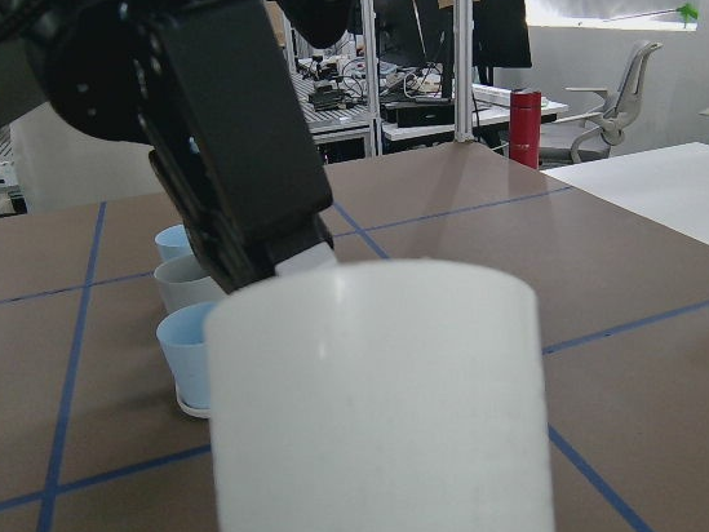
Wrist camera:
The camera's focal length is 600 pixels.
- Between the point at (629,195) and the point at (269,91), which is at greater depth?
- The point at (629,195)
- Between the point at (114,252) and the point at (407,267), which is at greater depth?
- The point at (114,252)
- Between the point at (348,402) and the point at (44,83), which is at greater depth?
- The point at (44,83)
